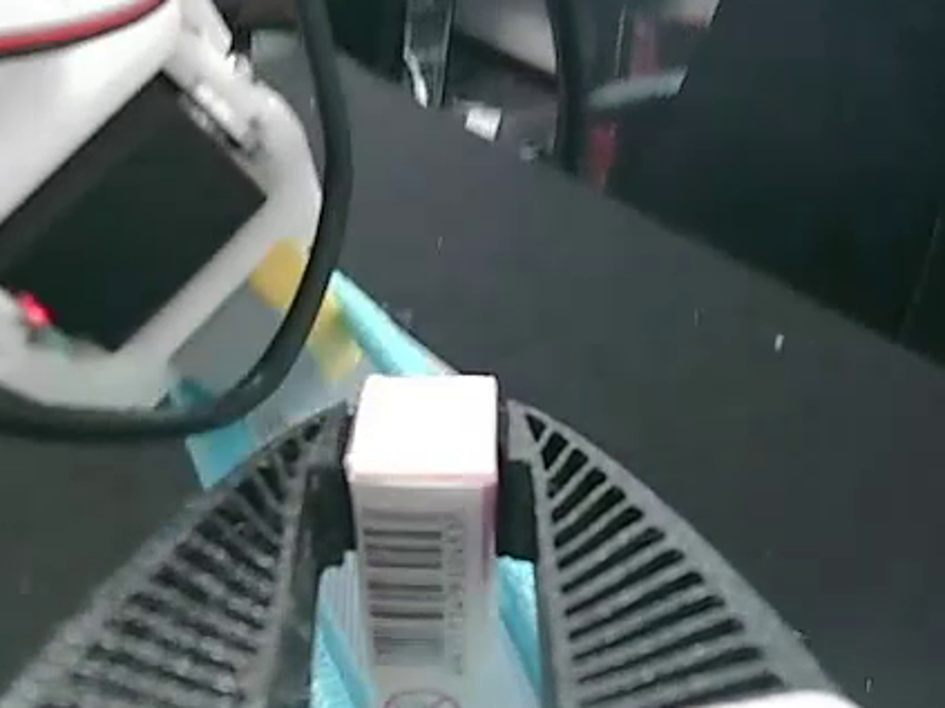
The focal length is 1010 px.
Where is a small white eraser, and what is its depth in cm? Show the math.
Location: (418, 539)
Edges: (356, 570), (492, 570)
Apparent size = 492 - 356 = 136 px
True size ≈ 1.7 cm
Distance = focal length · true size / apparent size = 1010 · 1.7 / 136 = 12.6 cm
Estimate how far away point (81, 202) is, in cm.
14.5
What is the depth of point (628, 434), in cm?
38.9
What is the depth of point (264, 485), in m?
0.113
